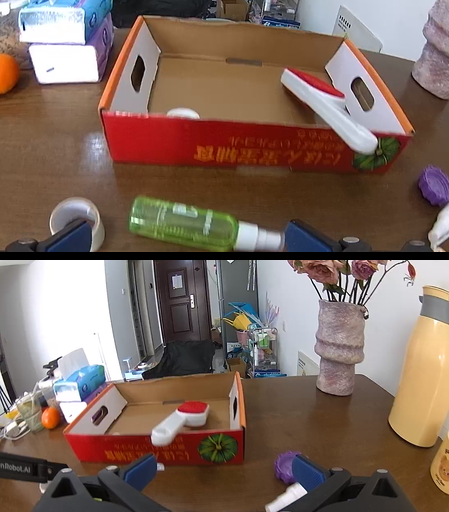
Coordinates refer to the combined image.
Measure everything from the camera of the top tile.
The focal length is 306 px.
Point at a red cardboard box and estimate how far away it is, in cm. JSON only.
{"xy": [252, 153], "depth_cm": 29.2}
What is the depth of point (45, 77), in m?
0.398
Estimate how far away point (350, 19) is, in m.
1.205
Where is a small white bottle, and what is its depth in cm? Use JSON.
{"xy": [446, 218], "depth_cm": 24.3}
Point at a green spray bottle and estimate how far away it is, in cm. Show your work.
Location: (187, 224)
Endpoints: (203, 249), (211, 209)
Span in pixels = √((211 − 203)² + (249 − 209)²) = 41 px
Real span ≈ 3.4 cm
Depth = focal length × real span ÷ span in pixels = 306 × 3.4 ÷ 41 = 25.4 cm
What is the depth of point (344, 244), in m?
0.095
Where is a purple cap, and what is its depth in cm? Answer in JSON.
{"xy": [435, 188], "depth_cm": 27.8}
